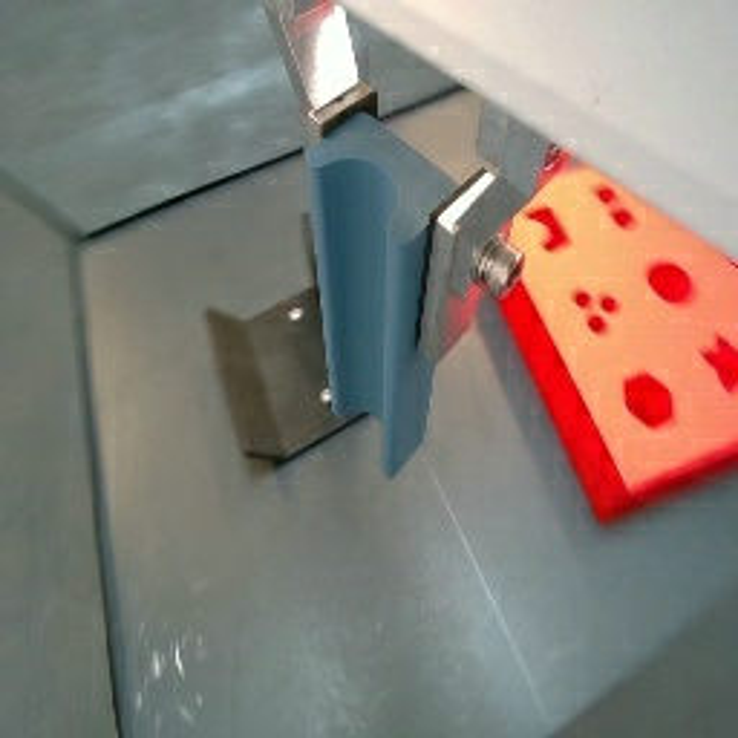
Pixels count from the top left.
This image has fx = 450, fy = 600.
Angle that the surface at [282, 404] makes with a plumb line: 89°
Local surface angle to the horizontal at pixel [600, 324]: 0°
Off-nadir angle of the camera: 35°
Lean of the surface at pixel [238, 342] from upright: 40°
